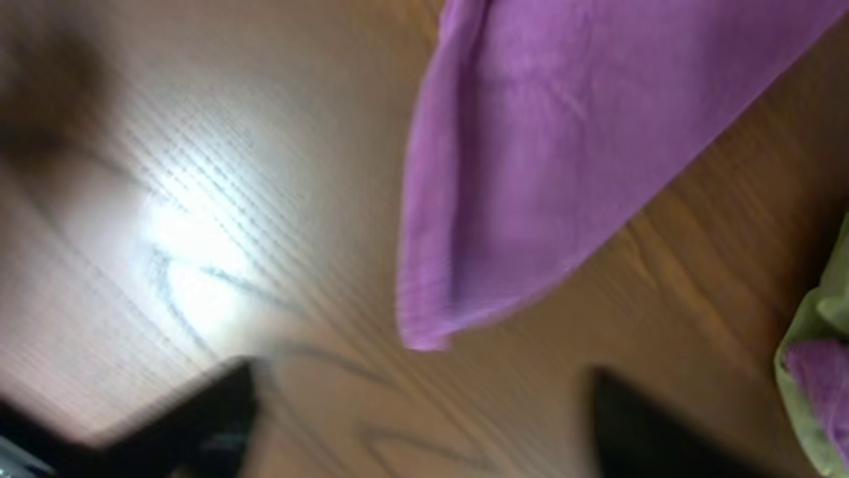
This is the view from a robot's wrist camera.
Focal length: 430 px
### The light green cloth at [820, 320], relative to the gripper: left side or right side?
right

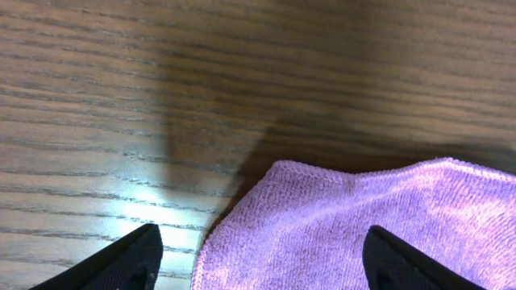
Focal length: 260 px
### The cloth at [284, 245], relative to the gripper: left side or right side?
right

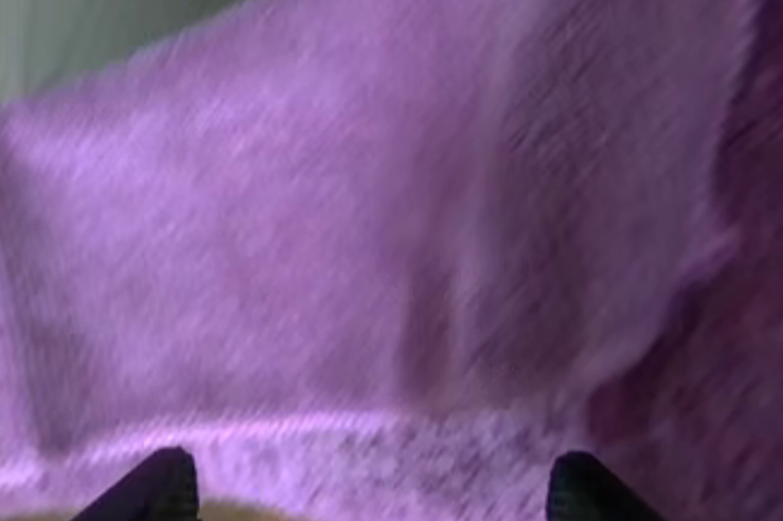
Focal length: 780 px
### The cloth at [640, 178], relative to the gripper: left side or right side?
right

